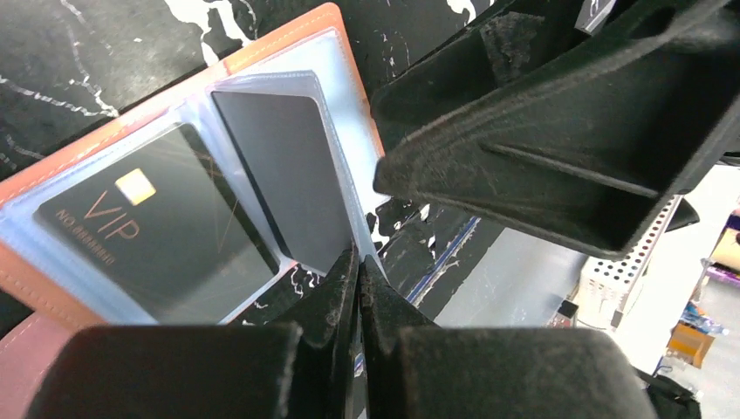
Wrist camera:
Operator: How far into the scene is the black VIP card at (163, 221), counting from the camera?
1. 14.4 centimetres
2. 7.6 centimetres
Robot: 1.
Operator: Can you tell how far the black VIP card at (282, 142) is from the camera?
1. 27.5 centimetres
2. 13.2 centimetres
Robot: 2.
